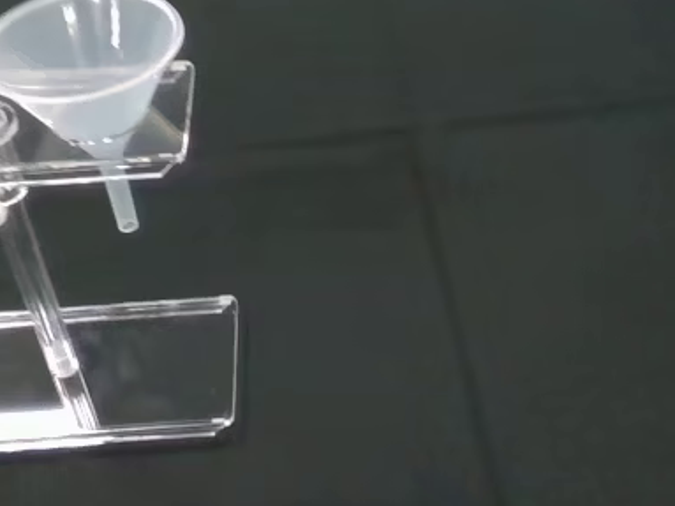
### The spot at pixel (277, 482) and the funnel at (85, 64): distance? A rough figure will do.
Approximately 231 millimeters.

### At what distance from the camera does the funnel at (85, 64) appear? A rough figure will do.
The camera is 487 millimeters from the funnel at (85, 64).

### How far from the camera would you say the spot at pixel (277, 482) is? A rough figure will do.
Close to 556 millimeters.

